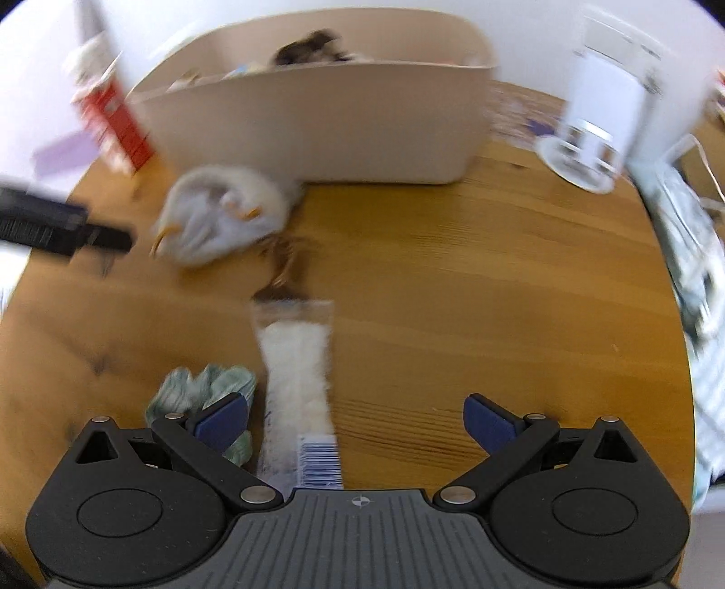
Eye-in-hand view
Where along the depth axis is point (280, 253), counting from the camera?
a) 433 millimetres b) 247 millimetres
b) 247 millimetres
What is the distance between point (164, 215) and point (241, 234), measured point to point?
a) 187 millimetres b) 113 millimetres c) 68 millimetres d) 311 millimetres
c) 68 millimetres
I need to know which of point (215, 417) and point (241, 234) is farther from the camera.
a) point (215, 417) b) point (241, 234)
b) point (241, 234)
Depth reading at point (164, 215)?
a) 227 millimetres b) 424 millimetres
a) 227 millimetres
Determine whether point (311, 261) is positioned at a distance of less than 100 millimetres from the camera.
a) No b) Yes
a) No
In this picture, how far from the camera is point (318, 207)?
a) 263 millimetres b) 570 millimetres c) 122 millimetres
a) 263 millimetres
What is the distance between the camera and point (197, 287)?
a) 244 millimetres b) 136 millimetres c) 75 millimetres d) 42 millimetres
a) 244 millimetres
